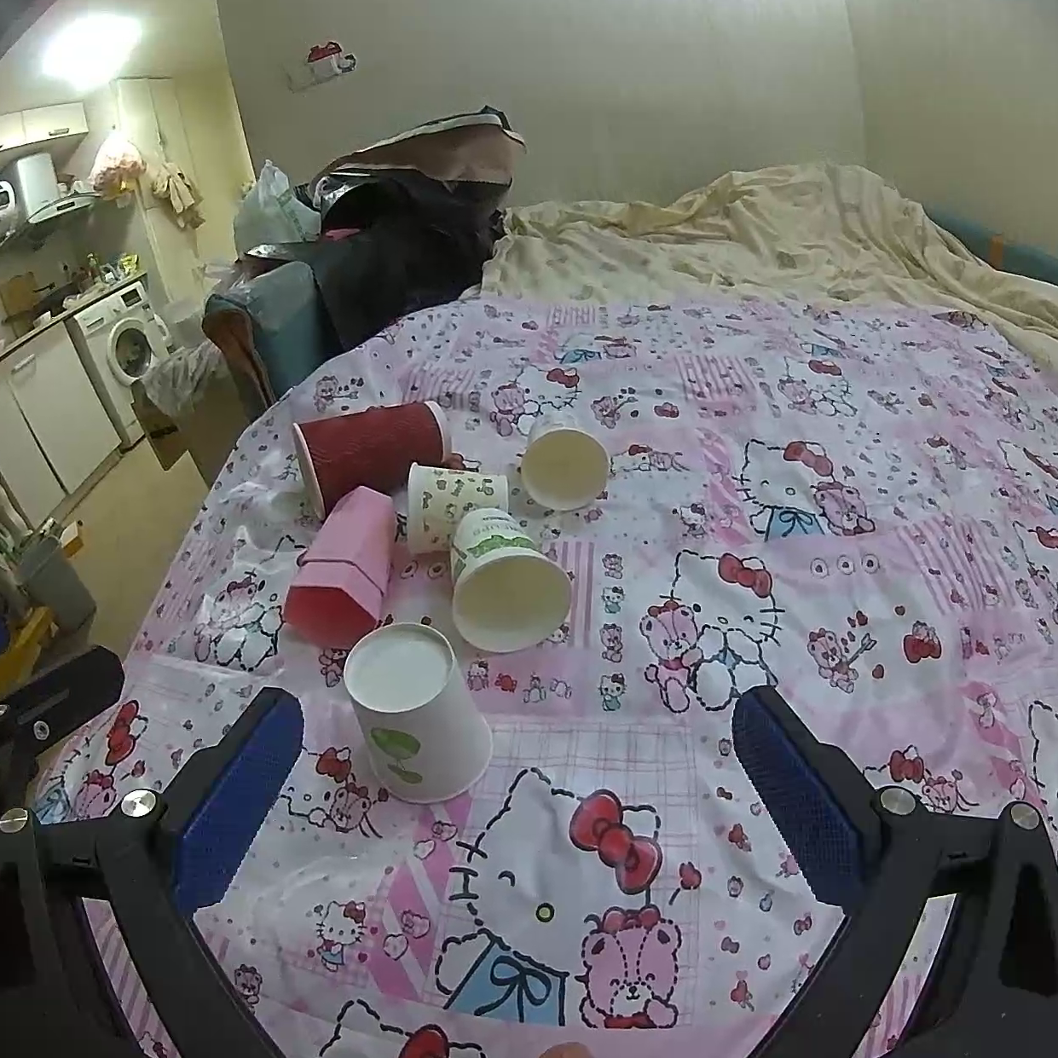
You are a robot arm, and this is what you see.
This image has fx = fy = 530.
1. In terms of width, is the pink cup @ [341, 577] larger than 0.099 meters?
no
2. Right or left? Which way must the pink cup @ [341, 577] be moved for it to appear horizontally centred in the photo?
right
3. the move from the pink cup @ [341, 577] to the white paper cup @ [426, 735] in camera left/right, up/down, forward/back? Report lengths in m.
right: 0.071 meters / down: 0.064 meters / back: 0.098 meters
